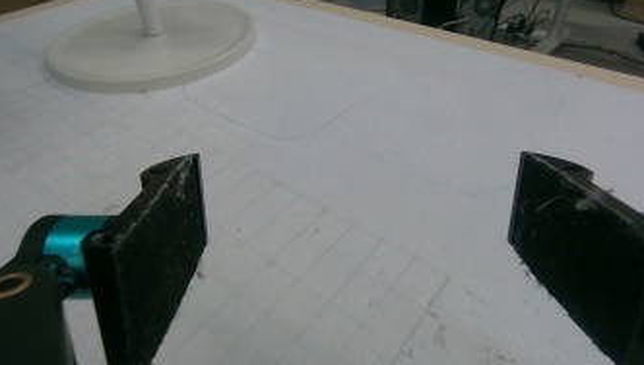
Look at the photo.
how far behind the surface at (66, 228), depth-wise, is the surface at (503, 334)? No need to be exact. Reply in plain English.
By about 12cm.
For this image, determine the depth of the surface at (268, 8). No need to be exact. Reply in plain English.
52cm from the camera.
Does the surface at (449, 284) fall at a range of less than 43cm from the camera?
yes
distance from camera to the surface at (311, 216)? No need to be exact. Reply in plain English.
That's 25cm.
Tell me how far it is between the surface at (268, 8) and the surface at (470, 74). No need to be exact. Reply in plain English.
Best guess: 27cm.
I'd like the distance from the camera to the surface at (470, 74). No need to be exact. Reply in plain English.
The depth is 37cm.
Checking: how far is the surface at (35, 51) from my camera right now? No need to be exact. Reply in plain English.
The camera is 44cm from the surface at (35, 51).
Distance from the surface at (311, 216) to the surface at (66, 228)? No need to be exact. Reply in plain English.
Straight line: 18cm.
